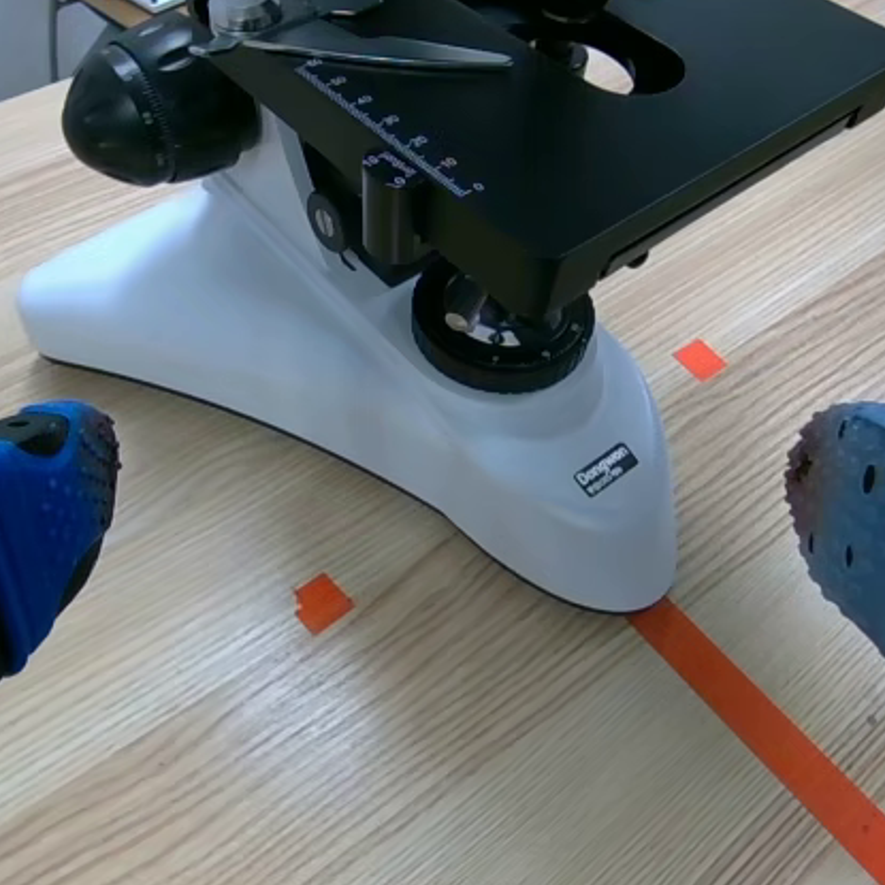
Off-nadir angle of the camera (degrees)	36
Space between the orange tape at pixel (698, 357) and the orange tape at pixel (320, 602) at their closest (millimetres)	196
